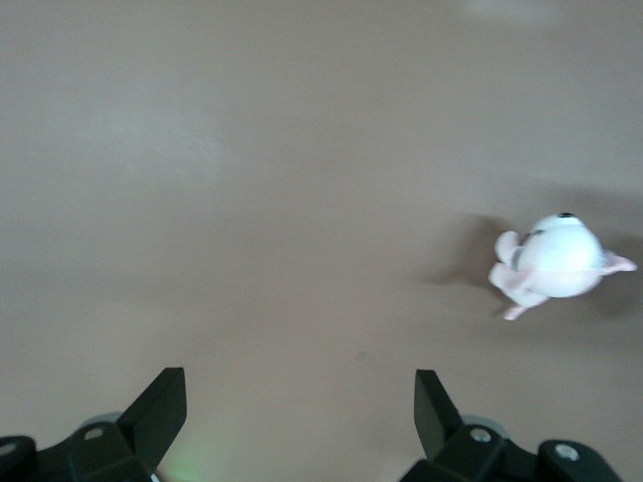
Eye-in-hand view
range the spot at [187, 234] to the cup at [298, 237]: Not found.
the spot at [252, 146] range from camera: 0.628 metres.
